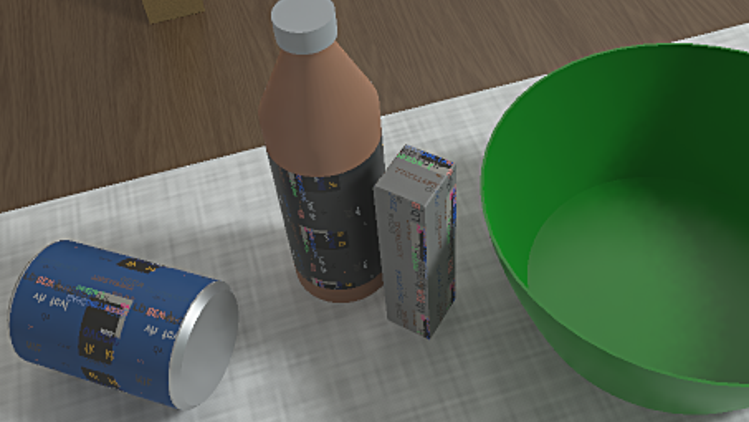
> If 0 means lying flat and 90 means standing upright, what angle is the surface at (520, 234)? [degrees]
68
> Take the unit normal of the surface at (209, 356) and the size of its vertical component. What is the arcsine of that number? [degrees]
0
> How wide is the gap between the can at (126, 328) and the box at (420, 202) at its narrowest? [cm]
8.6
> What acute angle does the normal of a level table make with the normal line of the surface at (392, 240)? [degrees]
90
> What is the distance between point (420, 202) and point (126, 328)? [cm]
17.1
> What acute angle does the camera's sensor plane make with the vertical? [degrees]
51
